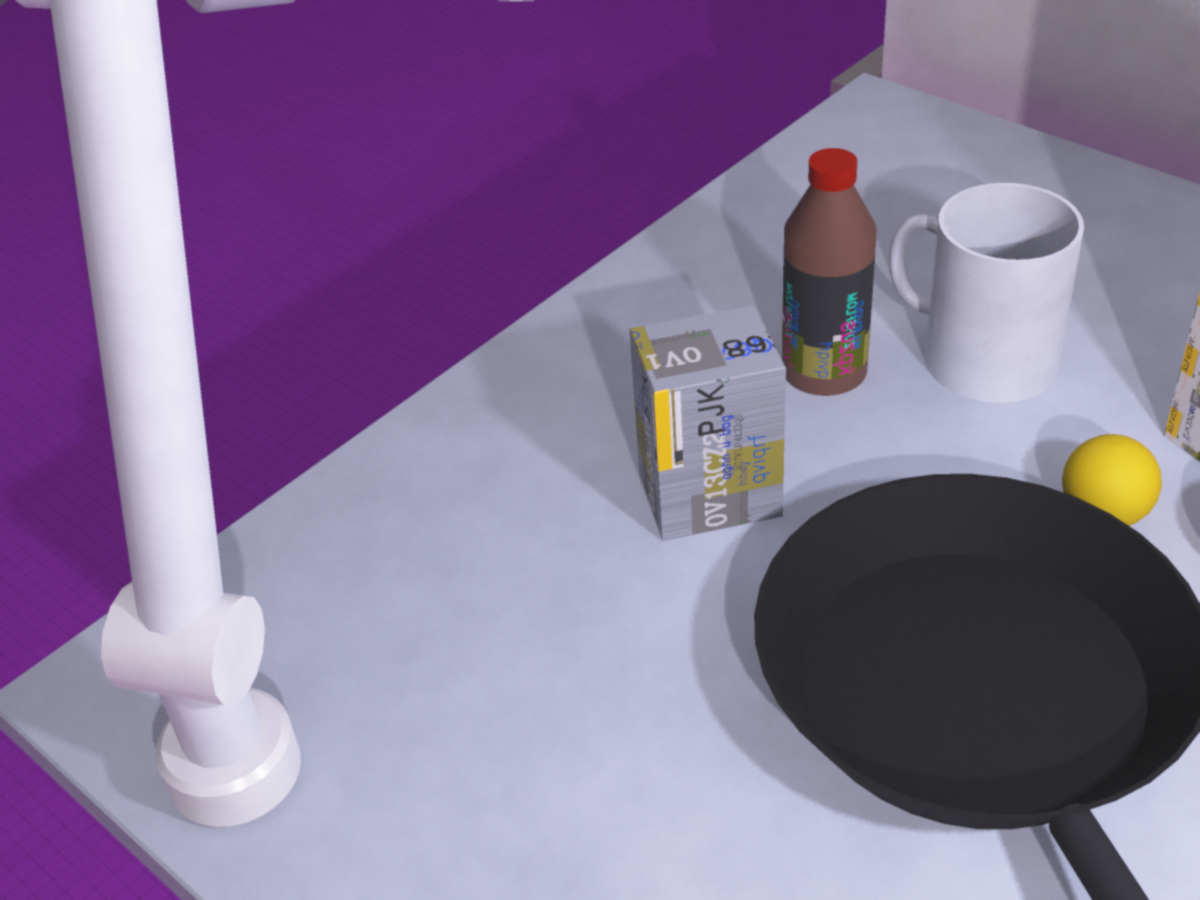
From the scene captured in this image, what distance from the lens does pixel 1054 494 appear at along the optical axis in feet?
2.87

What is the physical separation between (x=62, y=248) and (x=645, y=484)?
6.835 feet

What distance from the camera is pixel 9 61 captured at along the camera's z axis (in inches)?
129.90

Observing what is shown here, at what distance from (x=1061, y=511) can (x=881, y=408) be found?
167 millimetres

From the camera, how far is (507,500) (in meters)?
0.97

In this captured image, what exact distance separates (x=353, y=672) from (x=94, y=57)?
39.5 centimetres

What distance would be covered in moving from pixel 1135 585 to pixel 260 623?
480 millimetres

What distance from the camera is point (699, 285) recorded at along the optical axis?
1.12 m

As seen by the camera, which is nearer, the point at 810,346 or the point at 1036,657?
the point at 1036,657

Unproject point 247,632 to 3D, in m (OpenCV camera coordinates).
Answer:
(-0.175, 0.091, 0.747)

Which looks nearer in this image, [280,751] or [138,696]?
[280,751]

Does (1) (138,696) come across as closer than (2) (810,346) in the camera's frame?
Yes

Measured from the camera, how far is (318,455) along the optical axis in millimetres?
2273

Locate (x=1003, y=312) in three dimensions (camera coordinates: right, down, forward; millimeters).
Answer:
(256, -87, 954)

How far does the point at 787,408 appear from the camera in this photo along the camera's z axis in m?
1.01

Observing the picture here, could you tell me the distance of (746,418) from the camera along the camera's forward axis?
877 mm

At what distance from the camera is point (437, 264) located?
8.596ft

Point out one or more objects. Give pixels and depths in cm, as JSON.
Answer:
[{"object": "mug", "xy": [992, 299], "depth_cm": 95.0}, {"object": "bottle", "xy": [828, 279], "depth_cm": 95.5}]
